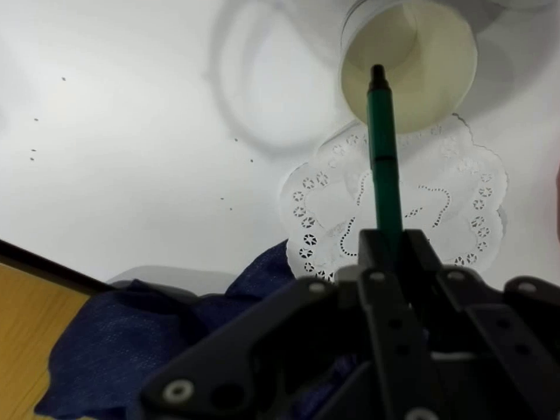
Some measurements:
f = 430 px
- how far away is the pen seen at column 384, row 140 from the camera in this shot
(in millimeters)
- The pen seen at column 384, row 140 sits about 181 millimeters away.
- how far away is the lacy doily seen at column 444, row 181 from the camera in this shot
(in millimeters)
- The lacy doily seen at column 444, row 181 sits about 432 millimeters away.
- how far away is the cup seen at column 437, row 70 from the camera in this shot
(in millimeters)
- The cup seen at column 437, row 70 sits about 289 millimeters away.
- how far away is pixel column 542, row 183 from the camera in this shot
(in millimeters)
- Pixel column 542, row 183 sits about 439 millimeters away.
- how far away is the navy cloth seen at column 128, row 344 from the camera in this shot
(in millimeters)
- The navy cloth seen at column 128, row 344 sits about 445 millimeters away.
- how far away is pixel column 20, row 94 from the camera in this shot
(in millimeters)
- Pixel column 20, row 94 sits about 381 millimeters away.
